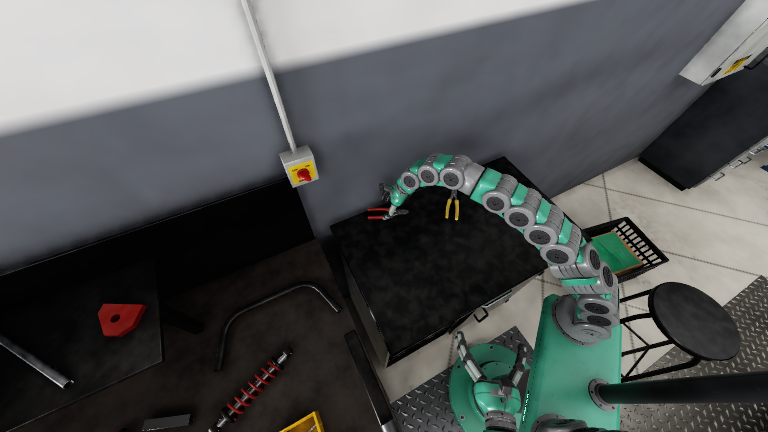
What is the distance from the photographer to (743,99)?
6.623ft

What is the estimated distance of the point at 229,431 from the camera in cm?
77.8

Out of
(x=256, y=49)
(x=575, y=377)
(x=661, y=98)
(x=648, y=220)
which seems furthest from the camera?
(x=648, y=220)

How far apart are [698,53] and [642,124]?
58.8 centimetres

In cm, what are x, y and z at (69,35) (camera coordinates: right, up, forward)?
(-49.4, 28.3, 43.6)

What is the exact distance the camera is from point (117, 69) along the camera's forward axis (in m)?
0.49

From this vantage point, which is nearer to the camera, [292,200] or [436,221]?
[292,200]

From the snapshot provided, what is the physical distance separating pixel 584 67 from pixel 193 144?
146.2 centimetres

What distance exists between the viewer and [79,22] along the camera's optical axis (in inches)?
16.96

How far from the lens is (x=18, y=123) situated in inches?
19.09

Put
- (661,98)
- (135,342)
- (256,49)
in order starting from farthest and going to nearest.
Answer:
1. (661,98)
2. (135,342)
3. (256,49)

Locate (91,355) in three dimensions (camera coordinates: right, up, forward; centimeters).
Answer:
(-69.5, -33.2, 66.0)

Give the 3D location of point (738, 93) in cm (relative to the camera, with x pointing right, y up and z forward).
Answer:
(259.1, 89.5, 202.9)

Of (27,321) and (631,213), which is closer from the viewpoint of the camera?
(27,321)

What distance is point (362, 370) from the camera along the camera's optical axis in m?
0.73

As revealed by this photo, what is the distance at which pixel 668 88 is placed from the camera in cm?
179.1

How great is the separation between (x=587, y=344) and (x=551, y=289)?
44.17 inches

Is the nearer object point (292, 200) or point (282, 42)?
point (282, 42)

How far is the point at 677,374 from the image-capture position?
5.593ft

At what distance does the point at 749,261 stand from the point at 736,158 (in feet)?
2.65

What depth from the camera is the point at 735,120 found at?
2.09m

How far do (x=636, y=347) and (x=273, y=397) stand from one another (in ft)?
7.23

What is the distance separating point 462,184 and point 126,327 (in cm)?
94.3
